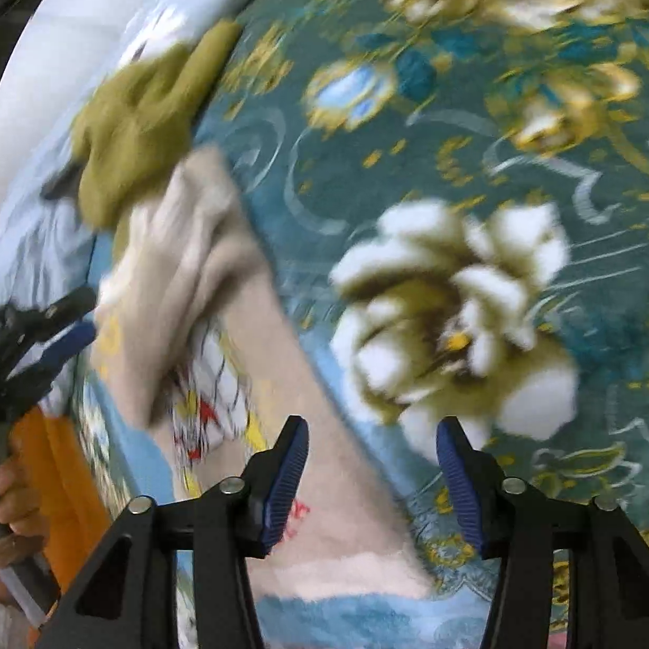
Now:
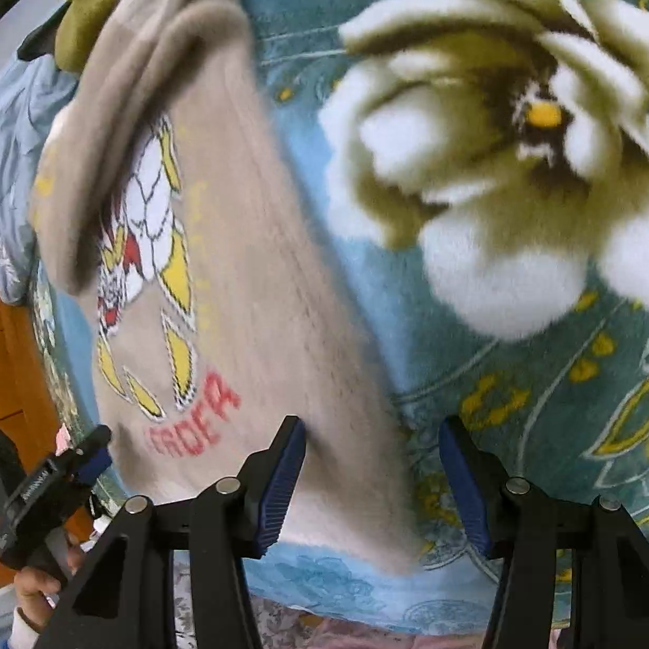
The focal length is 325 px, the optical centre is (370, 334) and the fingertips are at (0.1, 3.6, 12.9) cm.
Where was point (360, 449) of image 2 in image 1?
[381, 527]
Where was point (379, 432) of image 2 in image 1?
[391, 517]
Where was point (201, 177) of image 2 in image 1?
[259, 376]
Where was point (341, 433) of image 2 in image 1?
[370, 520]
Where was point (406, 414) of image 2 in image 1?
[408, 508]
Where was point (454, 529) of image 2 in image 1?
[453, 569]
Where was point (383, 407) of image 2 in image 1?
[393, 505]
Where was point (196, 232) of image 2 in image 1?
[266, 414]
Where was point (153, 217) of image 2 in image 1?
[224, 394]
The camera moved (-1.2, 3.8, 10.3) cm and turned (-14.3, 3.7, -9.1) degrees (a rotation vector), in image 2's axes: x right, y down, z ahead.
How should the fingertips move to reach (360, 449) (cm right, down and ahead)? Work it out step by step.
In image 1: (381, 527)
Lens distortion: too large to triangulate
Estimated depth ≈ 12.5 cm
Right of the camera ≈ -0.4 cm
Down from the camera ≈ 4.6 cm
From the fingertips = (right, down, depth) - fingertips = (-0.4, 4.6, 12.5) - (0.1, 3.6, 12.9) = (-0.5, 1.0, -0.4) cm
Between the fingers? yes
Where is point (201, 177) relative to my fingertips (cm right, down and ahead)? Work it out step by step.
In image 1: (259, 376)
Lens distortion: too large to triangulate
Estimated depth ≈ 12.9 cm
Right of the camera ≈ -8.3 cm
Down from the camera ≈ -7.6 cm
From the fingertips = (right, down, depth) - fingertips = (-8.3, -7.6, 12.9) - (0.1, 3.6, 12.9) = (-8.4, -11.2, 0.0) cm
Between the fingers? no
